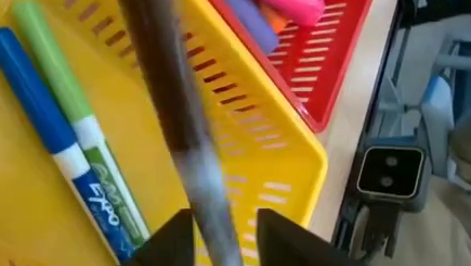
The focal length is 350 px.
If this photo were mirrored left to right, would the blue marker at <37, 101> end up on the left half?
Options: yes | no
no
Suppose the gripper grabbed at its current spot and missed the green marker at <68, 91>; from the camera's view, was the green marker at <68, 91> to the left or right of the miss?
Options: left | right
left
